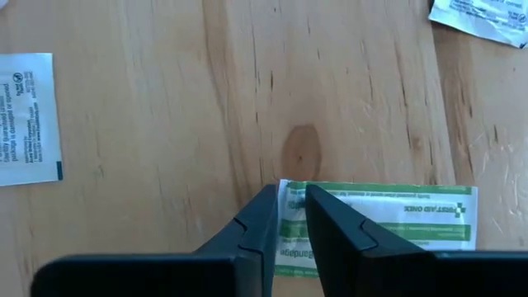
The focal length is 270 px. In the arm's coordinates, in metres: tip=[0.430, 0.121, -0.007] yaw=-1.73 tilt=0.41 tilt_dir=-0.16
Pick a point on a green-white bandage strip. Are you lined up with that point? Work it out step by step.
Green-white bandage strip: at (396, 215)
Going straight down, the gripper lands at: (293, 194)
Error right in the picture ≈ 0.044 m
Error up in the picture ≈ -0.008 m
Picture right, in the arm's axes = (cos(yaw), sin(yaw)) = (cos(-1.73), sin(-1.73)) = (-0.159, -0.987)
Picture up, in the arm's axes = (-sin(yaw), cos(yaw)) = (0.987, -0.159)
Move = error right * picture right + error up * picture up = 0.044 * (-0.159, -0.987) + (-0.008) * (0.987, -0.159) = (-0.015, -0.042) m
Target = tip + move = (0.430, 0.121) + (-0.015, -0.042) = (0.415, 0.079) m
Distance to move = sqrt((-0.015)^2 + (-0.042)^2) = 0.045 m
Lined up (within 0.02 m)? 0.045 >= 0.02, so no
